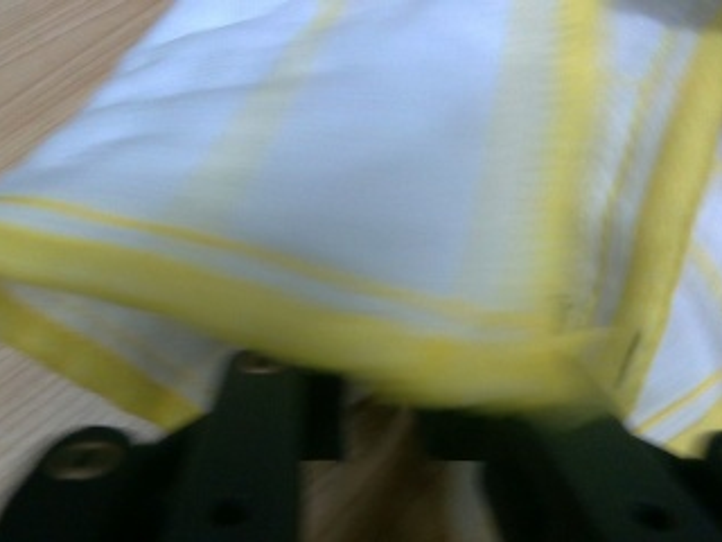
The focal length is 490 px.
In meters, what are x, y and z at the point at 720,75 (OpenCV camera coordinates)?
(0.088, -0.048, 0.126)

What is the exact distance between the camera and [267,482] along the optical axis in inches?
2.06

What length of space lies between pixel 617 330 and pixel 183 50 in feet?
0.44

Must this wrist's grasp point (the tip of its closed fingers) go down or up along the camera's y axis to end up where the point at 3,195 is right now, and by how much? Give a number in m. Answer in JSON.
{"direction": "up", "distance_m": 0.019}

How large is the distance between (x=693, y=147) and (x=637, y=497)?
8.7 cm

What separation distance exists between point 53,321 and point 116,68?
8.8 centimetres

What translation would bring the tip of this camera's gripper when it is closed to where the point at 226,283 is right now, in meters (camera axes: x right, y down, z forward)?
(-0.026, 0.000, -0.027)

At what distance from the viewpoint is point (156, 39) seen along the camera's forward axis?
0.15 m

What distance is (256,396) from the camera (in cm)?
6.8

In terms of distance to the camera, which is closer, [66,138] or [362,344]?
[362,344]

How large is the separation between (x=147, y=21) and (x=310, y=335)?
131mm

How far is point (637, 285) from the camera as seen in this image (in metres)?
0.10

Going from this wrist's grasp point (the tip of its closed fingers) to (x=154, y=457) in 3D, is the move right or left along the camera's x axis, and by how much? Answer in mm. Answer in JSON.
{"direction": "left", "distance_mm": 27}

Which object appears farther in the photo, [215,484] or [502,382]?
[502,382]

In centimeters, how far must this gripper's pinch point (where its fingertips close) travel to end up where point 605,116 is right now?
6.6

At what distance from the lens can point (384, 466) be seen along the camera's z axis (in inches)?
3.97

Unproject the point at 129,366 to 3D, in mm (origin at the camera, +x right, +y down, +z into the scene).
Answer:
(-43, 18, 89)

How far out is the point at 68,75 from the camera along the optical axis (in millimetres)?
144

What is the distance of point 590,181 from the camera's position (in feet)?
0.34

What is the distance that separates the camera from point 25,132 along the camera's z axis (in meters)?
0.14

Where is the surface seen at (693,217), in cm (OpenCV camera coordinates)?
(6.6, -1.0, 10.1)

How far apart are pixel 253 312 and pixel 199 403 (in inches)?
0.79

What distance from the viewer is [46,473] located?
52 mm

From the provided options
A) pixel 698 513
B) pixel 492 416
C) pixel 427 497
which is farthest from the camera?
pixel 427 497

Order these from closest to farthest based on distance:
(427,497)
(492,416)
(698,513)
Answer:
(698,513) → (492,416) → (427,497)

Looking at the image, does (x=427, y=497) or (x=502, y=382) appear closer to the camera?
(x=502, y=382)
